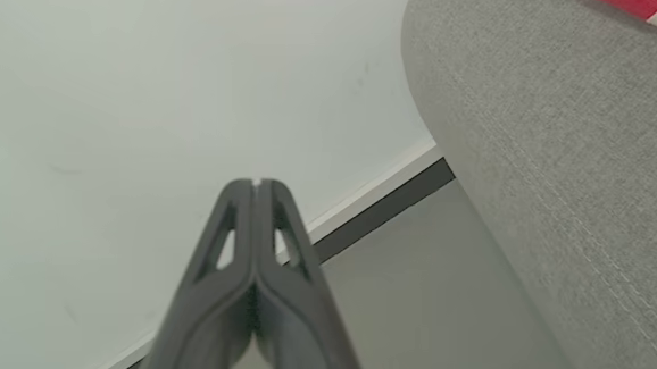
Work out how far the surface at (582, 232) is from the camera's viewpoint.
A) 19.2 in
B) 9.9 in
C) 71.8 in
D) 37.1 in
B)
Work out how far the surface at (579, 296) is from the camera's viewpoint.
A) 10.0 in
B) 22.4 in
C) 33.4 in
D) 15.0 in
A)
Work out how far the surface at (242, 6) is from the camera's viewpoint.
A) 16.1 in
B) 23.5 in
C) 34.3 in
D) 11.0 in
B)
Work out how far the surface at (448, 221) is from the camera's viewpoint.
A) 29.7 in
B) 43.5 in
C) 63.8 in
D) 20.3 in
A)
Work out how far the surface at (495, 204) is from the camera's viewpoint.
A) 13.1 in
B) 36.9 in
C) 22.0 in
A)
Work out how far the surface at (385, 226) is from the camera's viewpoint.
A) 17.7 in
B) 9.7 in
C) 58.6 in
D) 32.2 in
D)
